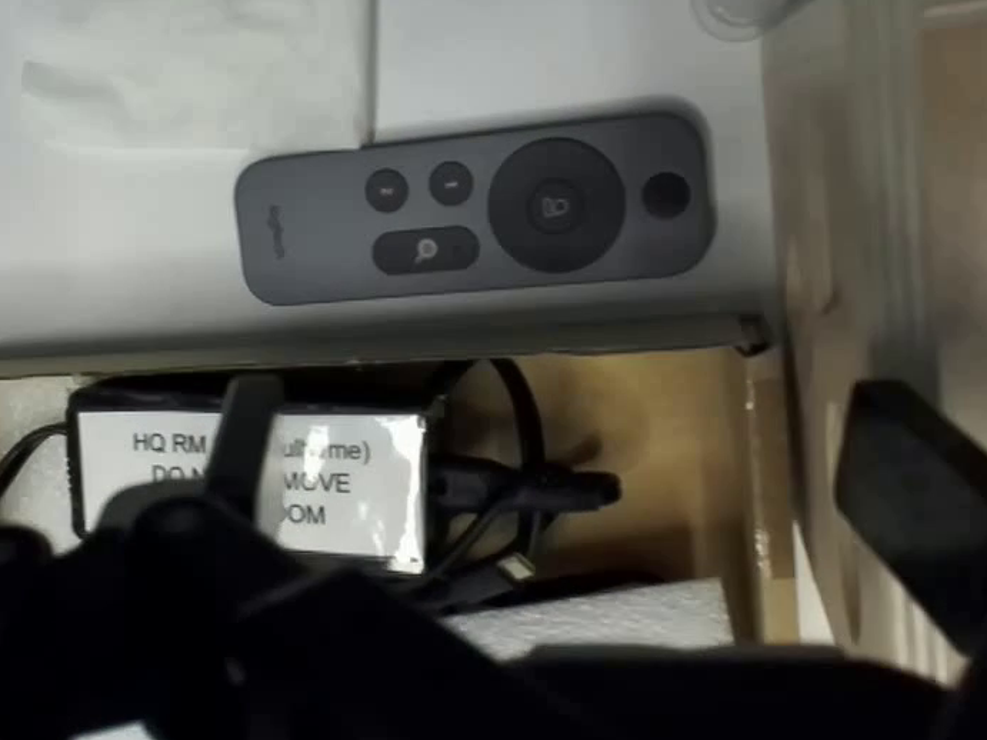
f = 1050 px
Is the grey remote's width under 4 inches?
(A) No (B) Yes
B
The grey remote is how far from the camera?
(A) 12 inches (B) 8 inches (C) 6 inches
A
